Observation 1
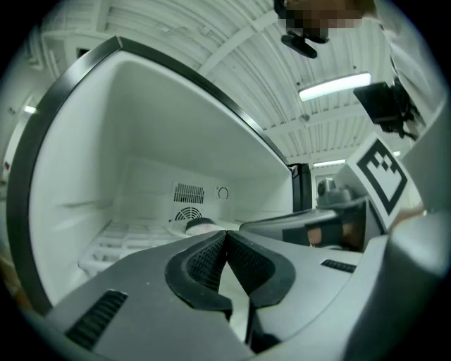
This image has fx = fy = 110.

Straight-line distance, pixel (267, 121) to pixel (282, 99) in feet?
2.9ft
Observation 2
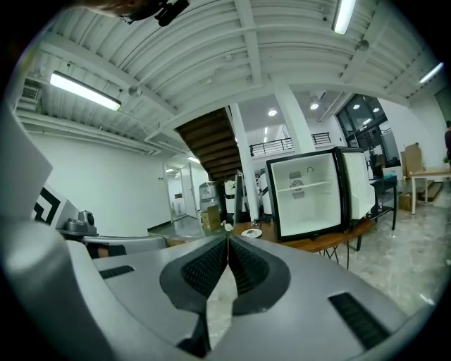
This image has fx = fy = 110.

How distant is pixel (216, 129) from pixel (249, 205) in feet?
8.5ft
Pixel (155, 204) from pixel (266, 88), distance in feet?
17.7ft
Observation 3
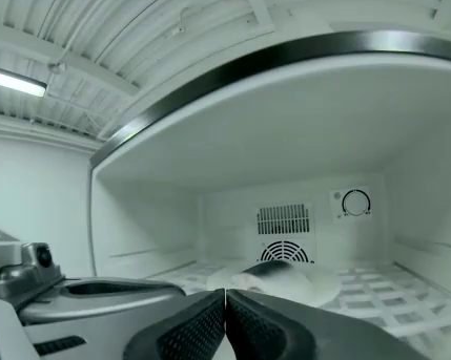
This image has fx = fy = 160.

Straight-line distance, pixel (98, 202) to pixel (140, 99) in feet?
9.7ft
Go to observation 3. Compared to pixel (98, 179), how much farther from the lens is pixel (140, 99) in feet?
7.4ft
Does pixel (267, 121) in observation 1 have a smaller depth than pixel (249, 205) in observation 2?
No
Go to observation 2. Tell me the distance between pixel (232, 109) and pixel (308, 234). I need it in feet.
9.6ft
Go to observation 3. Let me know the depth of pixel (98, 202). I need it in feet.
0.9ft
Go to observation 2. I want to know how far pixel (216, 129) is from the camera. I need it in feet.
10.6ft
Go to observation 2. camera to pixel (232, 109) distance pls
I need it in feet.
7.9ft
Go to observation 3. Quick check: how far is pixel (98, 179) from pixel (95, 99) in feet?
11.8ft
